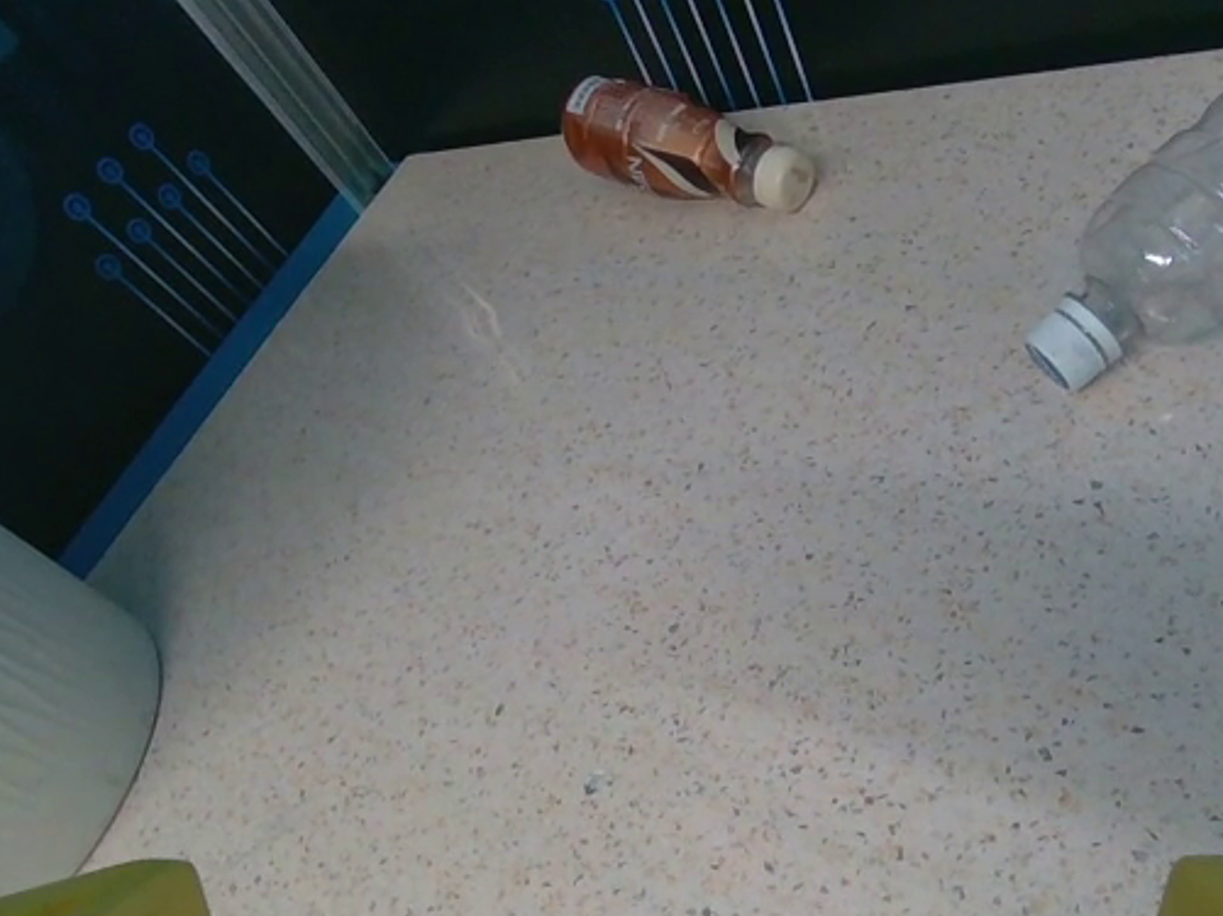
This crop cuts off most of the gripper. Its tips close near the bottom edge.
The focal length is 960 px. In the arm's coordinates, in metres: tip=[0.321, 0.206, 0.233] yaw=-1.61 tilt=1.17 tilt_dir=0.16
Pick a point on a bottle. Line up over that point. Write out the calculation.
Bottle: at (1216, 223)
Going straight down, the gripper lands: below the image
Error right in the image ≈ 0.132 m
Error up in the image ≈ 0.262 m
Image right, in the arm's axes = (cos(yaw), sin(yaw)) = (cos(-1.61), sin(-1.61)) = (-0.039, -0.999)
Image up, in the arm's axes = (-sin(yaw), cos(yaw)) = (0.999, -0.039)
Move = error right × image right + error up × image up = 0.132 × (-0.039, -0.999) + 0.262 × (0.999, -0.039) = (0.257, -0.142) m
Goal = tip + move = (0.321, 0.206) + (0.257, -0.142) = (0.578, 0.064) m
Distance to move = √(0.257² + (-0.142)²) = 0.294 m
Lined up before moving (within 0.02 m)? 0.294 ≥ 0.02, so no
